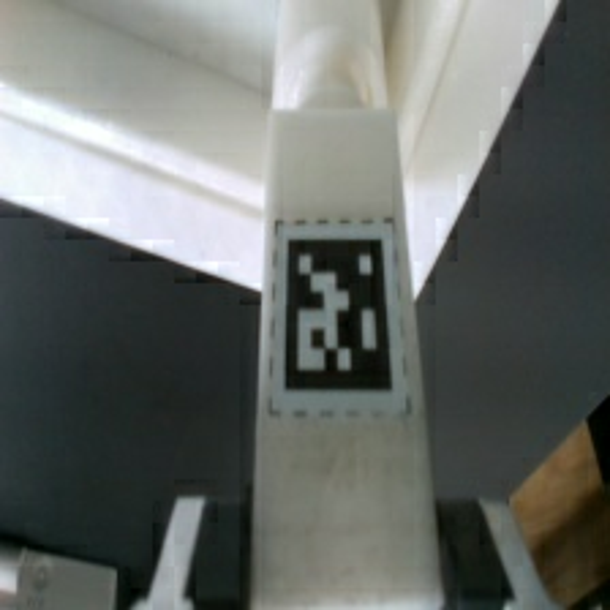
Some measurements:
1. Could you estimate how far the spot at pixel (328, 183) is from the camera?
~86 millimetres
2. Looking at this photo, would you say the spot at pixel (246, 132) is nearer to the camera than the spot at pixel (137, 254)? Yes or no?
Yes
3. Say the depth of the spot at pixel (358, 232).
~83 millimetres
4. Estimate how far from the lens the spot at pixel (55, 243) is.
~190 millimetres
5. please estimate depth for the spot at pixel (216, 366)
~231 millimetres
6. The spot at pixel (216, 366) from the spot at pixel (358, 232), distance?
~161 millimetres
